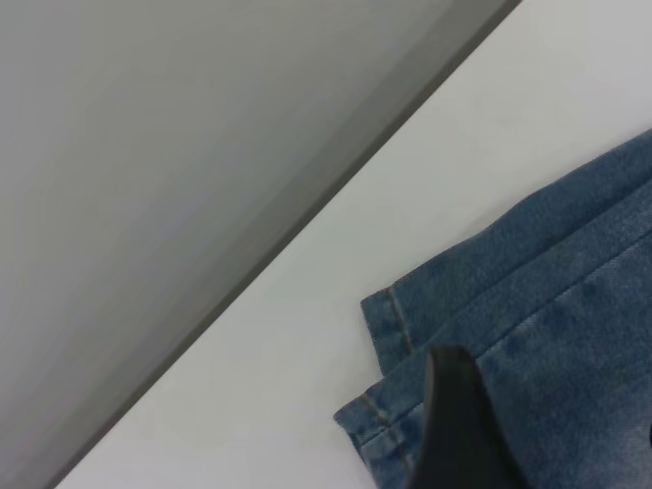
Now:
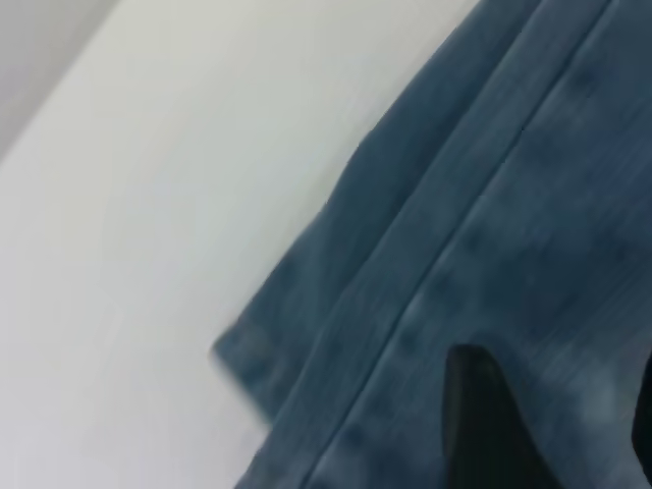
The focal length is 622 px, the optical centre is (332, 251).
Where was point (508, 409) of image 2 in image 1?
on the gripper
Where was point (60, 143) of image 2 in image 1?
[461, 114]
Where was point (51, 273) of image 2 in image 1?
[450, 217]
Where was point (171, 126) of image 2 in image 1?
[576, 102]
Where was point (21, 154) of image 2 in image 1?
[420, 123]
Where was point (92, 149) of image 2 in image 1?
[494, 119]
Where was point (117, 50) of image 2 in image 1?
[520, 42]
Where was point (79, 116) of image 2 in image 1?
[481, 94]
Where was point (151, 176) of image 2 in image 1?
[555, 141]
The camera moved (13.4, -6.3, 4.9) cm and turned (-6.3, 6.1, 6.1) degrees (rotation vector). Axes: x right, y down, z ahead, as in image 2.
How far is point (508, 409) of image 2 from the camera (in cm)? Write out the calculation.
Same point in image 1: it moves with the camera, so can't triangulate
Estimated depth ~ 10.0 cm
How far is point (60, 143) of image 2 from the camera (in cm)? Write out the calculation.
Same point in image 1: (461, 114)
Lens distortion: small
Corrected for the turn = (461, 114) rotated by (6.3, -6.1, -6.1) degrees = (377, 33)
Parallax in x = 377 - 60 = 317 px
Pixels from centre = 377 - 332 = 45 px
Depth = (focal length * move right - pixels from centre * move ahead) / parallax = (622 * 13.4 - 45 * 4.9) / 317 = (8334.8 - 220.5) / 317 = 8114.3 / 317 = 25.6 cm
